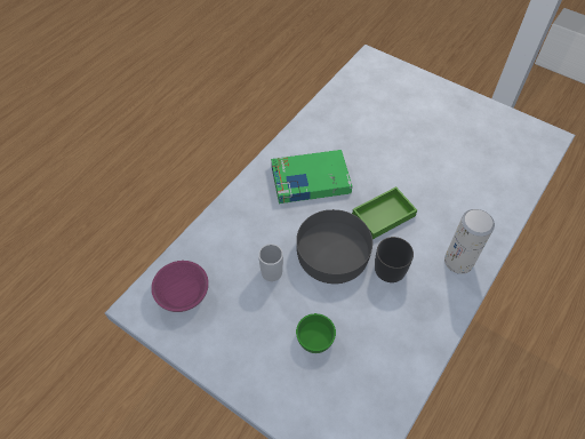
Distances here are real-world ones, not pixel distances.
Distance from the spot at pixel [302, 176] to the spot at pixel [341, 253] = 7in
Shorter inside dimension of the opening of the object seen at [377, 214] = 2in
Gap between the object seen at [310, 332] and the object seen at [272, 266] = 4in
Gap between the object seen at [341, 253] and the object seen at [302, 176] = 2in
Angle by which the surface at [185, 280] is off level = 2 degrees
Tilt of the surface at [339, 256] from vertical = 90 degrees
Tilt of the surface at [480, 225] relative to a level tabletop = 1 degree
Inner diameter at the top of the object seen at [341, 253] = 5in
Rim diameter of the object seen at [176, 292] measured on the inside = 4in
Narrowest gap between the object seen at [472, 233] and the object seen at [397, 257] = 3in
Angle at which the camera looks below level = 56 degrees
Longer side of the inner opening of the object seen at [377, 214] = 4in
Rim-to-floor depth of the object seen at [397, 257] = 2in
